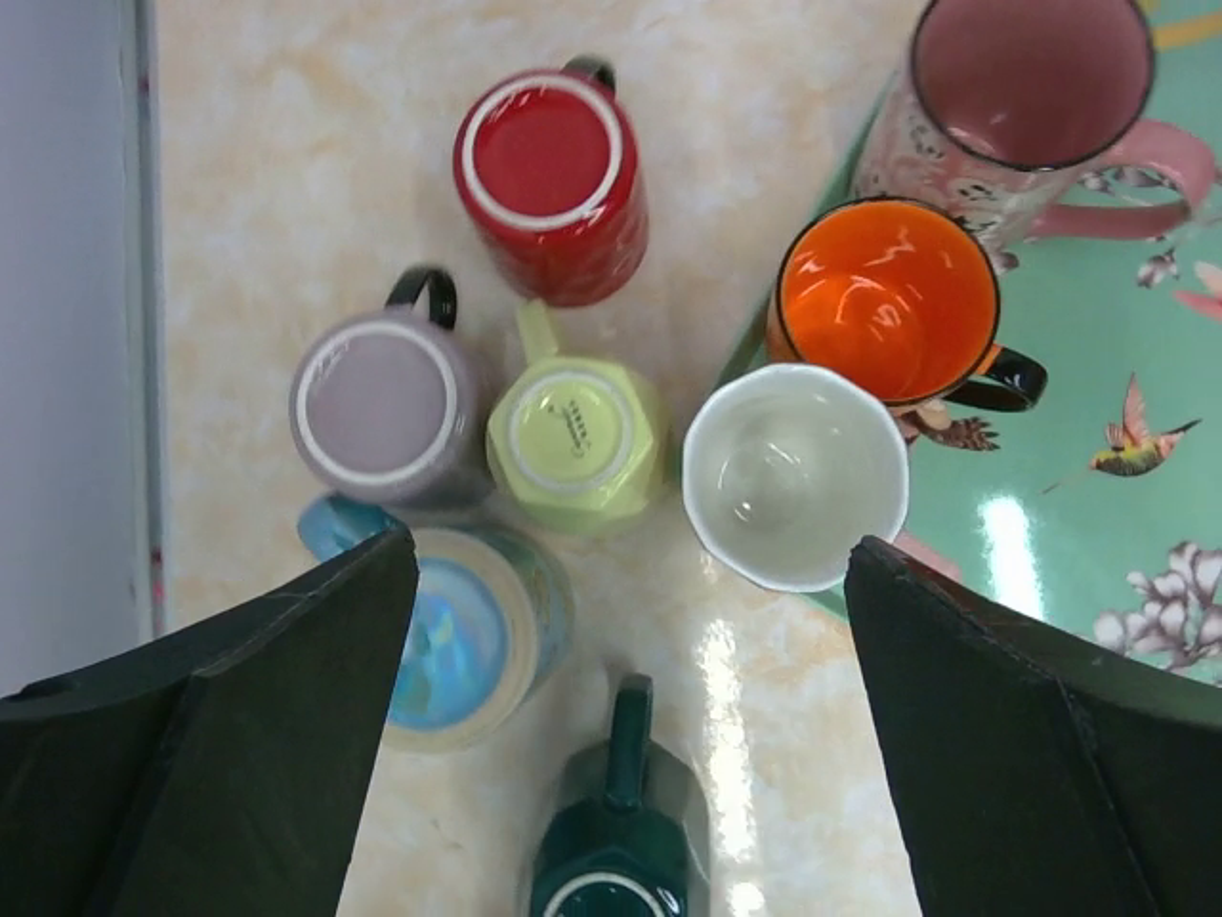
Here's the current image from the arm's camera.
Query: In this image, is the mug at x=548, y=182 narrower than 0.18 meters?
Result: Yes.
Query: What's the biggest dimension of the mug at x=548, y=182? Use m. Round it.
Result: Roughly 0.11 meters.
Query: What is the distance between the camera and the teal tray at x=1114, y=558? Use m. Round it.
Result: Roughly 0.37 meters.
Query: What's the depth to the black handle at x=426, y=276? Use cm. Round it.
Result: Roughly 35 centimeters.
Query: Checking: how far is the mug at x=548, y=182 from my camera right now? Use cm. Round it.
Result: Roughly 32 centimeters.
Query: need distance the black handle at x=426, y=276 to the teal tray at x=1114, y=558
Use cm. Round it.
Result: Roughly 36 centimeters.
